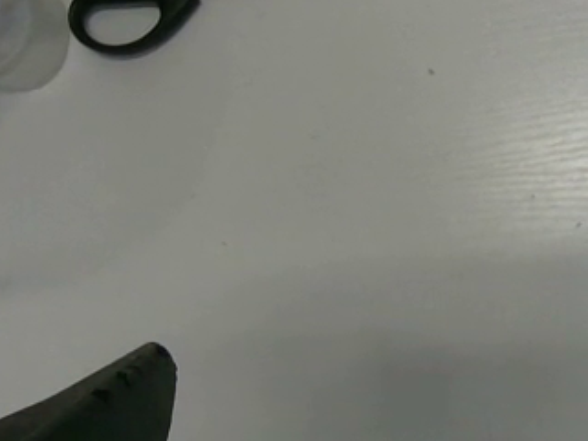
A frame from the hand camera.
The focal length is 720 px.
### If you stretched a string from the point at [449, 6] straight to the point at [154, 374], how long would it be? Reply in plain English.
approx 207 mm

### Tell me whether the point at [493, 79] is closer to the camera than the point at [24, 200]. Return a boolean.
True

### How far away does the point at [224, 260] sit from the point where this was shot? Reply in plain English.
The camera is 322 mm from the point at [224, 260].

### i need the depth for the point at [154, 374]
Reply in plain English.
It's about 139 mm away.

### Judge whether the point at [431, 202] lies more than 400 mm away from the camera. Return a boolean.
False

### For this photo, is the point at [43, 21] or the point at [449, 6] closer to the camera? Reply in plain English.
The point at [449, 6] is closer.

